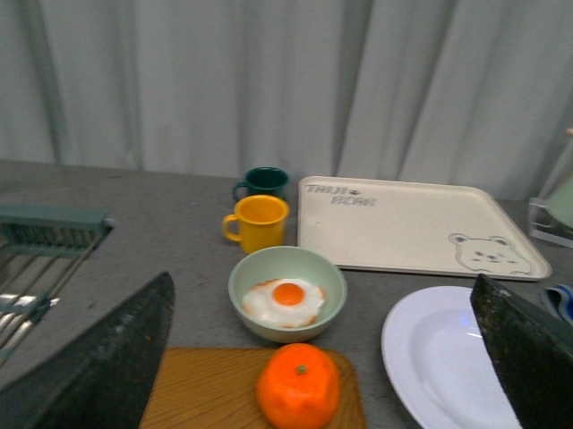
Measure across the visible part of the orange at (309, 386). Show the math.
True span ≈ 7.2 cm
Opposite edges: (256, 386), (339, 386)
Span in pixels = 339 − 256 = 83 px
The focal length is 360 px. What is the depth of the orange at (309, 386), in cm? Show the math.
Depth = focal length × true span ÷ span in pixels = 360 × 7.2 ÷ 83 = 31.2 cm
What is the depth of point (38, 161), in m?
0.767
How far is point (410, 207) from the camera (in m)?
0.675
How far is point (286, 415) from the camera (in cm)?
28.9
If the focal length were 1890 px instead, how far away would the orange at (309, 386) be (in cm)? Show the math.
Depth = focal length × true span ÷ span in pixels = 1890 × 7.2 ÷ 83 = 164.0 cm
